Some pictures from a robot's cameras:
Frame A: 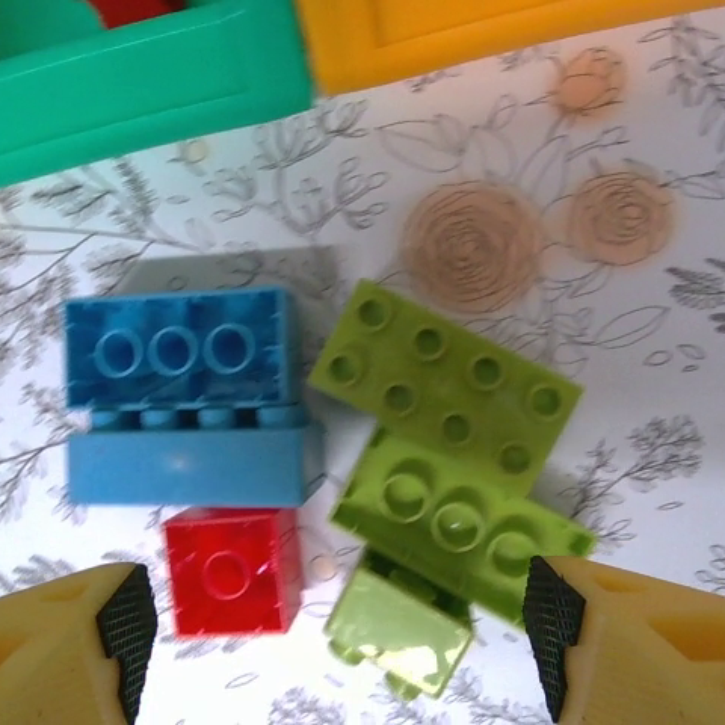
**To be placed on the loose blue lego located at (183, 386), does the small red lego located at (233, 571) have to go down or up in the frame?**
up

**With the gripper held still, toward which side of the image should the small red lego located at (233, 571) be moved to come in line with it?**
right

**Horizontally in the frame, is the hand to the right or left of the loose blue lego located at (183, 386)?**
right

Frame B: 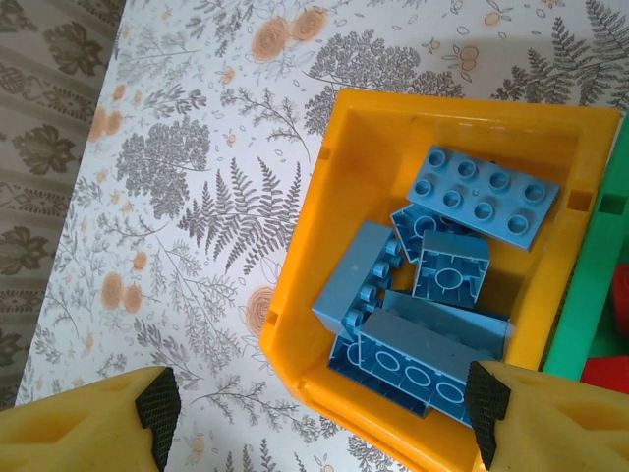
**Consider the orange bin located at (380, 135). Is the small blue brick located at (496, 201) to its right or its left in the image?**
right

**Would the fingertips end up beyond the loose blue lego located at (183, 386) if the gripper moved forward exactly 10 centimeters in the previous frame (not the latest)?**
yes

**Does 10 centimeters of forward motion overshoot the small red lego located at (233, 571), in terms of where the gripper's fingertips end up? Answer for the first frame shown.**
yes

